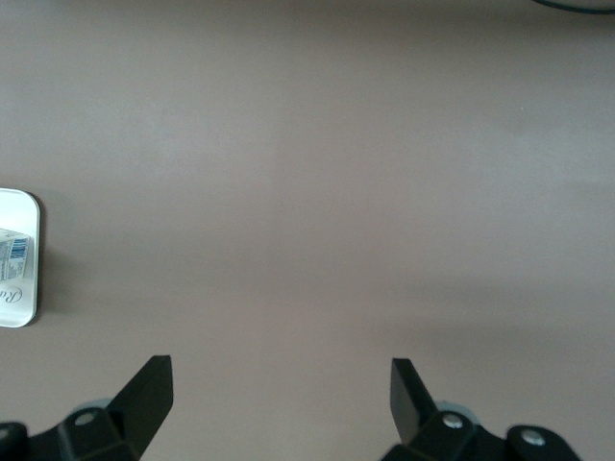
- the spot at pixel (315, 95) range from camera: 54.7 centimeters.
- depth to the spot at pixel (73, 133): 56.6 centimeters.
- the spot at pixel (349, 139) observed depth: 55.1 centimeters.
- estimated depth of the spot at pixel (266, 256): 57.3 centimeters.
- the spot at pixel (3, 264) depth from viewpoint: 55.3 centimeters.
